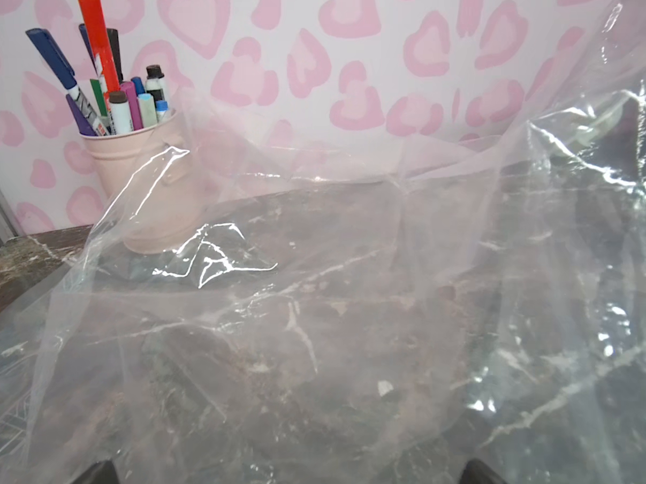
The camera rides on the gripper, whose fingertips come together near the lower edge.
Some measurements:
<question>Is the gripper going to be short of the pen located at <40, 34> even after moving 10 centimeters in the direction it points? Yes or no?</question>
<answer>Yes.</answer>
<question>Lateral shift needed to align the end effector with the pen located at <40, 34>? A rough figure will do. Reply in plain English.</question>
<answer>For the pen located at <40, 34>: 18 centimeters left.</answer>
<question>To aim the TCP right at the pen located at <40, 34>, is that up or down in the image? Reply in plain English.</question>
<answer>Shift up, then it points at the pen located at <40, 34>.</answer>
